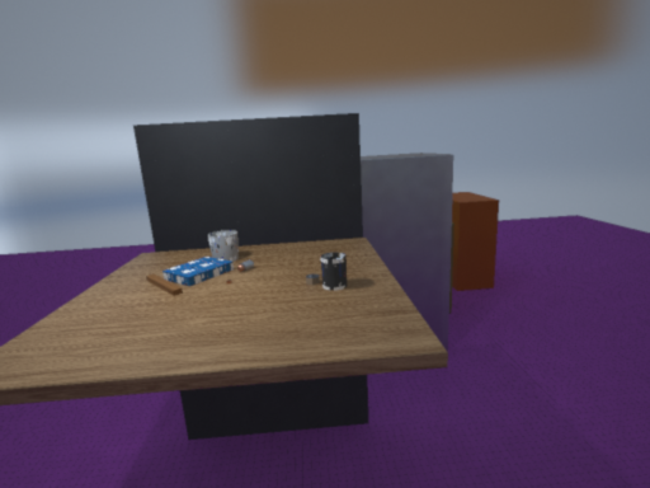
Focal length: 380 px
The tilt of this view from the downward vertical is 75 degrees.
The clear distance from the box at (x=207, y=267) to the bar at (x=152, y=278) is 0.011 meters.
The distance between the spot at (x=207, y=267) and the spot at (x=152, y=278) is 0.141 meters.
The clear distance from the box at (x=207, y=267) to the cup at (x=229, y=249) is 0.018 meters.
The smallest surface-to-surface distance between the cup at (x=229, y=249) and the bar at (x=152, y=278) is 0.175 meters.
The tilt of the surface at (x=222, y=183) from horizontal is 90 degrees.
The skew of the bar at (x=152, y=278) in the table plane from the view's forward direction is 44 degrees.
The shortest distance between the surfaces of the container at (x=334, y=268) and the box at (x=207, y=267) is 0.300 meters.
